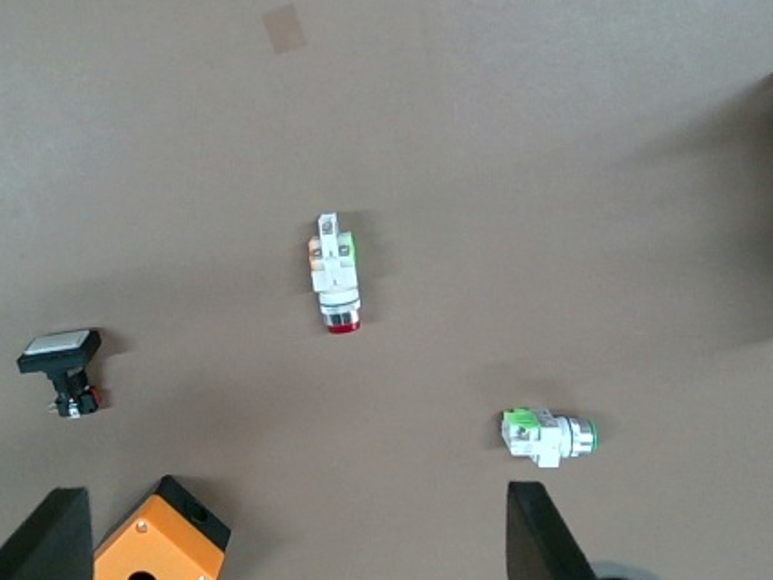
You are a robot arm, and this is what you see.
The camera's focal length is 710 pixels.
Determine whether the orange box near column 157, row 564 is within 700 mm of the end-effector fingertips.
Yes.

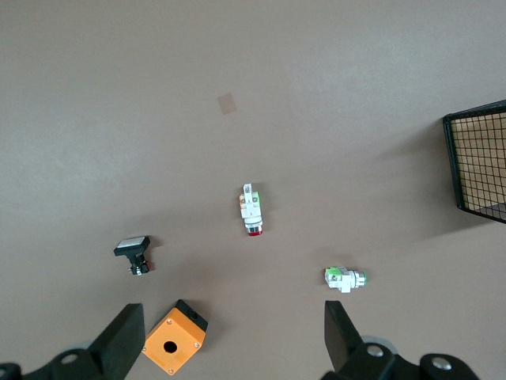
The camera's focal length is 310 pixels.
Determine whether the orange box near column 176, row 338 is within 300 mm of the end-effector fingertips.
No.

